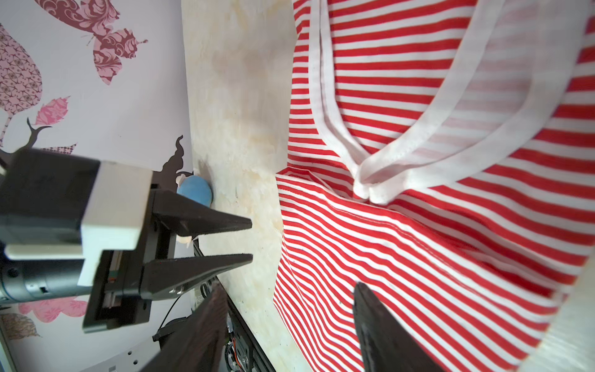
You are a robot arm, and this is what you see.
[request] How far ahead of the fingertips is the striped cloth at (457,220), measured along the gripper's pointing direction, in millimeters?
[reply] 40 mm forward.
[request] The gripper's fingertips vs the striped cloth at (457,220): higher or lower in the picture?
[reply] Lower.
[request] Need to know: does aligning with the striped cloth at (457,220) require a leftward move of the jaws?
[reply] no
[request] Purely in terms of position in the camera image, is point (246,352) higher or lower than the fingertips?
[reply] Lower.
